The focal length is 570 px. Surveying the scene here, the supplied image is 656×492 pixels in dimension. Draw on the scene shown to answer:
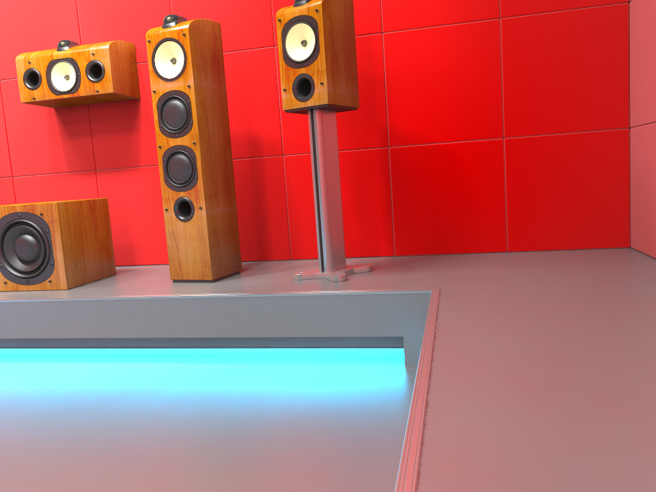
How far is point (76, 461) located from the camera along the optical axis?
4.46 ft

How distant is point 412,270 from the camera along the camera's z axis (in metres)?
2.24

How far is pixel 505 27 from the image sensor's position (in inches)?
94.5

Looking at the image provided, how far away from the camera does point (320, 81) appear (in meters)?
2.03

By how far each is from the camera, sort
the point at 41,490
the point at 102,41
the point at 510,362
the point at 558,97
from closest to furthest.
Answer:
the point at 510,362
the point at 41,490
the point at 558,97
the point at 102,41

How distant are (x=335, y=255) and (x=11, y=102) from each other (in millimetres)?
1997

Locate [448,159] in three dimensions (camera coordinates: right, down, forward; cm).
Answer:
(54, -38, 252)

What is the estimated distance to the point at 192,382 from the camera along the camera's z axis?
6.08ft

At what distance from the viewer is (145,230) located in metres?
2.89

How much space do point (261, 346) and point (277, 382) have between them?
15.8 inches

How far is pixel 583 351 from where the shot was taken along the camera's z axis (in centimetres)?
114

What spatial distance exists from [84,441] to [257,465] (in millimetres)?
504

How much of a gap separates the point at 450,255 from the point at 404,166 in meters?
0.45

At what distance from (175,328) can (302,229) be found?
0.88 meters

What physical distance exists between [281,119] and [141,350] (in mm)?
1206

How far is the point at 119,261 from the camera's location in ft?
9.66

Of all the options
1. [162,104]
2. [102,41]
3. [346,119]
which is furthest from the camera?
[102,41]

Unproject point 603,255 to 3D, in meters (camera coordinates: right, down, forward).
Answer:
(1.09, 0.04, 2.26)

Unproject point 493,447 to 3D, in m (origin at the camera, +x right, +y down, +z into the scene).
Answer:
(0.23, 0.28, 0.78)

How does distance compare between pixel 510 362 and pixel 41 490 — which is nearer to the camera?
pixel 510 362

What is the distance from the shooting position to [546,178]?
2.44 metres

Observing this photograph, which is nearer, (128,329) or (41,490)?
(41,490)

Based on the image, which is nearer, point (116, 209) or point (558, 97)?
point (558, 97)
